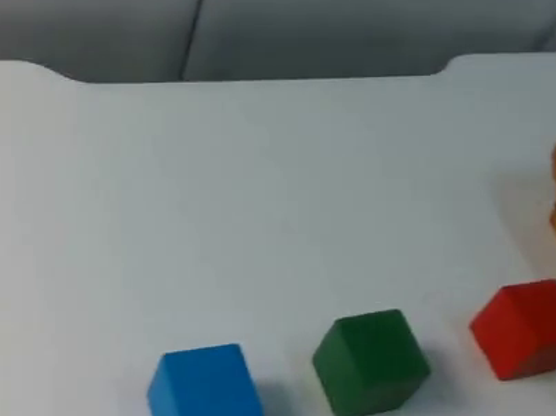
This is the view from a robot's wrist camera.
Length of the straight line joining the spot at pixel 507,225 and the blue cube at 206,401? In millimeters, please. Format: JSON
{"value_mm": 349}
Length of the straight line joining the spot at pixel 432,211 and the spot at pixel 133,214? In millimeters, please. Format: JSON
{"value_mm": 249}
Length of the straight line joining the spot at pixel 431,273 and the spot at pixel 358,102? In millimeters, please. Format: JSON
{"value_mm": 195}
